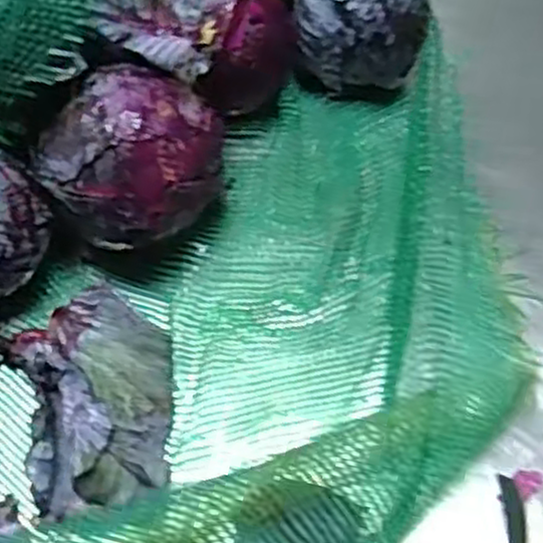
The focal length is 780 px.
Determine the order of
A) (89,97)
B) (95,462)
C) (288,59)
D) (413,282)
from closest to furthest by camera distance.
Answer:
(95,462)
(89,97)
(413,282)
(288,59)

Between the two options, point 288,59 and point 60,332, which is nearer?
point 60,332

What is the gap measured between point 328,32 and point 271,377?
10.73 inches

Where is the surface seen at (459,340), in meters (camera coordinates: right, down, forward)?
(0.127, 0.047, 0.529)

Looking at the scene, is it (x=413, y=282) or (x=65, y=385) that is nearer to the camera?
(x=65, y=385)

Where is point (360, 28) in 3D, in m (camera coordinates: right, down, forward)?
(0.067, -0.182, 0.594)

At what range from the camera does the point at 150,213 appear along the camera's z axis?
50.6 centimetres

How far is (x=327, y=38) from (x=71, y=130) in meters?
0.22

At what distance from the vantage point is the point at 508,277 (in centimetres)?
56.5

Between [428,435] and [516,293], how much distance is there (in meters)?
0.13

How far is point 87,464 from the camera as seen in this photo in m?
0.45

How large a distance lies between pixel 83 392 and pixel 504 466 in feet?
0.90

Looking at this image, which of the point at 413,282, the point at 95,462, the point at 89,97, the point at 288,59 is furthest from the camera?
the point at 288,59

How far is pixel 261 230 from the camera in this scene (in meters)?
0.58

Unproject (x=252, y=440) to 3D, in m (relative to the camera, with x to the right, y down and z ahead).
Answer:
(-0.012, 0.110, 0.504)

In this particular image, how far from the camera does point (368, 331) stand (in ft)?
1.78

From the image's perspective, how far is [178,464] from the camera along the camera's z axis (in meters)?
0.49

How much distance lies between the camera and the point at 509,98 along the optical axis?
2.211 ft

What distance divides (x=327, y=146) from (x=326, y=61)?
65 mm

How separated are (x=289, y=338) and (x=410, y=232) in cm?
11.7

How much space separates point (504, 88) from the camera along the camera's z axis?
0.68 m

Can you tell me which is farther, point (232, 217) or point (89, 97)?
point (232, 217)

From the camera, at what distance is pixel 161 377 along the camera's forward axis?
530 mm
